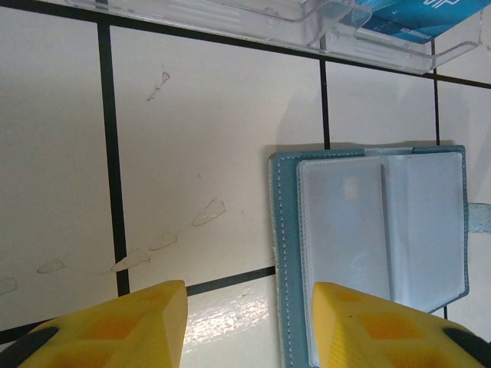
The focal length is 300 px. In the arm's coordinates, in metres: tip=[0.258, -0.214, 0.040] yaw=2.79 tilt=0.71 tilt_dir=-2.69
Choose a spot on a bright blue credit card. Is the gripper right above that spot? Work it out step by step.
Bright blue credit card: at (415, 21)
Spot straight below the gripper: (208, 273)
Gap right in the image ~ 0.110 m
Gap up in the image ~ 0.124 m
Image right, in the arm's axes = (cos(yaw), sin(yaw)) = (cos(2.79), sin(2.79)) = (-0.939, 0.344)
Image up, in the arm's axes = (-sin(yaw), cos(yaw)) = (-0.344, -0.939)
Move = gap right * image right + gap up * image up = 0.110 * (-0.939, 0.344) + 0.124 * (-0.344, -0.939) = (-0.146, -0.079) m
New position = tip + move = (0.258, -0.214) + (-0.146, -0.079) = (0.112, -0.293) m
Length of the move = sqrt((-0.146)**2 + (-0.079)**2) = 0.166 m
Lined up (within 0.02 m)? 0.166 >= 0.02, so no
